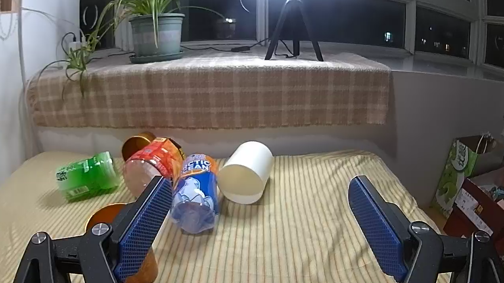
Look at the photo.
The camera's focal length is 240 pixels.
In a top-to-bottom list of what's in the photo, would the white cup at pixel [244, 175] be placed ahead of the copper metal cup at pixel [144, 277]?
Yes
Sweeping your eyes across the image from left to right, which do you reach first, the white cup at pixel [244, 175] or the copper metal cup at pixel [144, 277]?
The copper metal cup
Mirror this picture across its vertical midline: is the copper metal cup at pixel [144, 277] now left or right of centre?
Right
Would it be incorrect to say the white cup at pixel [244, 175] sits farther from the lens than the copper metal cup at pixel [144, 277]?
No
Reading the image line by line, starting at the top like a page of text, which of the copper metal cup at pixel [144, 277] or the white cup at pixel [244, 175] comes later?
The copper metal cup
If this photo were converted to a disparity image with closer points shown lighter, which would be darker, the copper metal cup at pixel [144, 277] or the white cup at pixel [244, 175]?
The white cup
